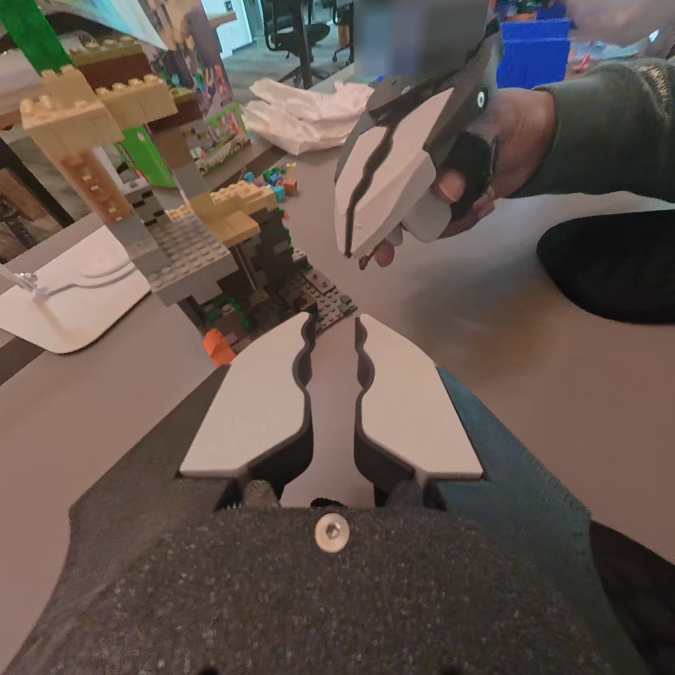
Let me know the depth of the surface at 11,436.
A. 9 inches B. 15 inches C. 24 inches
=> A
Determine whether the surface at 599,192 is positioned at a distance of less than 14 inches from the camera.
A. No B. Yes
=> B
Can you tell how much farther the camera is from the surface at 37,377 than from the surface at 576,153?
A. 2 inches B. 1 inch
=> A
